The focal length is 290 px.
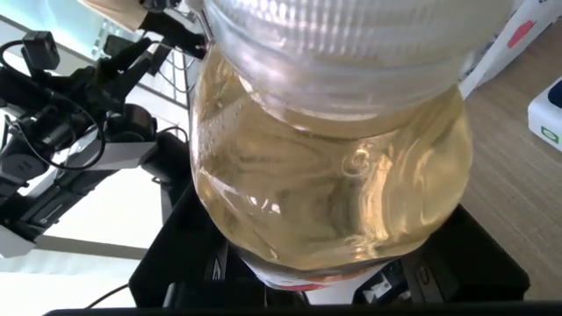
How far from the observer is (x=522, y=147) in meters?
0.304

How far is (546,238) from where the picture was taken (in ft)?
0.870

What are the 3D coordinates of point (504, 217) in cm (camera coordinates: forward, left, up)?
(29.3, -22.8, -6.3)

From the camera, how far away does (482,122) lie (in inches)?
13.47

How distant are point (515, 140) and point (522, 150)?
0.56 inches

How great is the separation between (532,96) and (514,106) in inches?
0.74

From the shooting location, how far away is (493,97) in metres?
0.343

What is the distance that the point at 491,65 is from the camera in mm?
300

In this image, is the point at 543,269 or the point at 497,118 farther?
the point at 497,118

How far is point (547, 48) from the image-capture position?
32.2 centimetres

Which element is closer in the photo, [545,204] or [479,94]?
[545,204]

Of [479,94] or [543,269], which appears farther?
[479,94]

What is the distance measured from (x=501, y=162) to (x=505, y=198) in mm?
41

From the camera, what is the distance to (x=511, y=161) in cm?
30.7

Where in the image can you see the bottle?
[334, 202]

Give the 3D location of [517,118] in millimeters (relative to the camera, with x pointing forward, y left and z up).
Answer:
(318, -262, 41)

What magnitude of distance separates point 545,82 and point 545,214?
0.483 feet

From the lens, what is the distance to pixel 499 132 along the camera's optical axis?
32.5 cm
